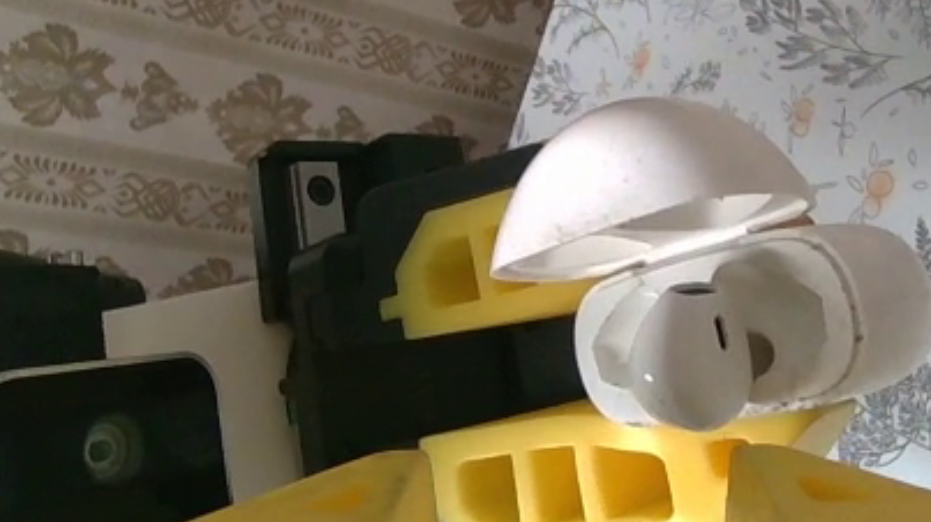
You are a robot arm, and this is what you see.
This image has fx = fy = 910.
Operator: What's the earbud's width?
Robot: My estimate is 13 mm.
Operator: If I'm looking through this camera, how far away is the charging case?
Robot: Around 97 mm.
